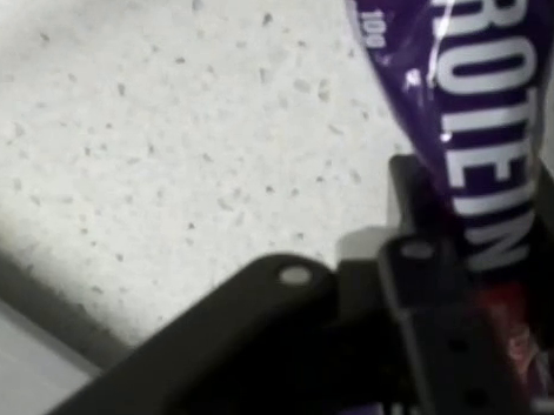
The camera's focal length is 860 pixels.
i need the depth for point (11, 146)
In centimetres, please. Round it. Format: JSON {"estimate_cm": 21}
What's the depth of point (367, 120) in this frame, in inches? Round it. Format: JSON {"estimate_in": 8}
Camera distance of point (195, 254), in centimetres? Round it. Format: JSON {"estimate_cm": 23}
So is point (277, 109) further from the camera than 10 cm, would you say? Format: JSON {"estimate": true}
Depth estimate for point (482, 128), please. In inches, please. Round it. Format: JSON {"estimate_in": 5}
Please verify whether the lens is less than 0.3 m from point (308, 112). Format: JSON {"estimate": true}
